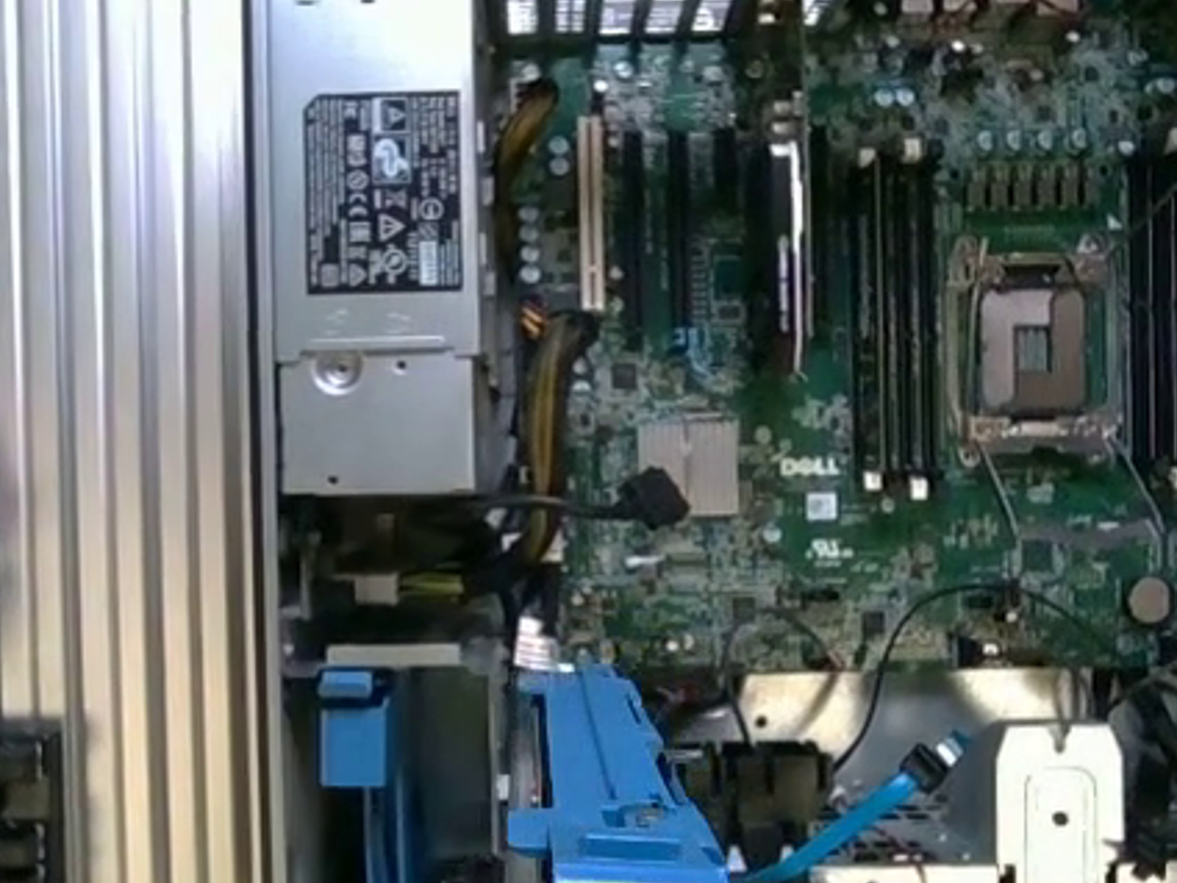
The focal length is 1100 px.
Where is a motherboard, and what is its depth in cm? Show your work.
Location: (900, 259)
Edge pixels: (867, 13), (885, 635)
Size in pixels = √((885 − 867)² + (635 − 13)²) = 622 px
Physical size ≈ 28.1 cm
Distance = focal length × physical size ÷ size in pixels = 1100 × 28.1 ÷ 622 = 49.7 cm
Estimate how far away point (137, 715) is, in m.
0.530
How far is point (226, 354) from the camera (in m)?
0.526
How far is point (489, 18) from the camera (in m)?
0.428
